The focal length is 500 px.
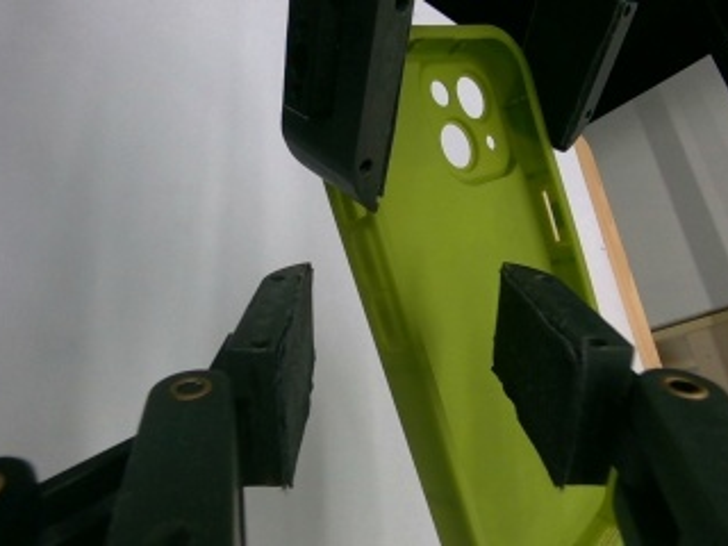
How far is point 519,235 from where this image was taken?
144 millimetres

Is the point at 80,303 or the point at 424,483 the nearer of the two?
the point at 424,483

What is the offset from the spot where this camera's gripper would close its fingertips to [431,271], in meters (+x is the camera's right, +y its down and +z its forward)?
(0.007, -0.007, 0.009)

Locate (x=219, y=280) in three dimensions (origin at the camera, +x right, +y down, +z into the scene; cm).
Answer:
(-6.2, 0.3, 21.1)

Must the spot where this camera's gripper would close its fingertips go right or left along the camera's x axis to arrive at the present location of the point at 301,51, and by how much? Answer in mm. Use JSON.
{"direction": "left", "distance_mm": 20}

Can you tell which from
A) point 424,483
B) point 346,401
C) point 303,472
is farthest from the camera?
point 346,401

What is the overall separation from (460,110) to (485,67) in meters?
0.02

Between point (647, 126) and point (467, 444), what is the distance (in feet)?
5.45

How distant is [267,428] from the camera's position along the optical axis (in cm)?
7.0

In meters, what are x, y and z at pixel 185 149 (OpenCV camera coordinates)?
(-0.082, -0.057, 0.225)

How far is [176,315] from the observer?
19.3 cm

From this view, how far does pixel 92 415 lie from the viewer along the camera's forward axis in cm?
16.3

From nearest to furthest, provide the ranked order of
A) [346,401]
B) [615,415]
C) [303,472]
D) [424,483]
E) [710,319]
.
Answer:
[615,415] < [424,483] < [303,472] < [346,401] < [710,319]

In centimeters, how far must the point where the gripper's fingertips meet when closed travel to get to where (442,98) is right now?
5.9

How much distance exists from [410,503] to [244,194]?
164 millimetres

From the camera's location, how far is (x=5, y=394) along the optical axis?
0.494ft

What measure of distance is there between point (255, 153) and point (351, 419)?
0.454 ft

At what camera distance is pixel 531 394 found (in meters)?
0.08

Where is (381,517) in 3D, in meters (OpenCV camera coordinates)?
(0.007, 0.106, 0.214)

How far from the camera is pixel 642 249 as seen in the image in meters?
1.43

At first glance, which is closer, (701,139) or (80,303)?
(80,303)

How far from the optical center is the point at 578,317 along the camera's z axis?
0.243ft

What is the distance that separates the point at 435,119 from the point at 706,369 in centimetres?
147.3

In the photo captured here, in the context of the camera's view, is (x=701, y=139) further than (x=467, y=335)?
Yes

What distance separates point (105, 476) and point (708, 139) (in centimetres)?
164.4

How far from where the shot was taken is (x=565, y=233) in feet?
0.49

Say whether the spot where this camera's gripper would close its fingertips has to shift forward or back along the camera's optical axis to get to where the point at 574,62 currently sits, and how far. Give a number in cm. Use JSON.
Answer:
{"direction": "forward", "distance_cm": 2.5}
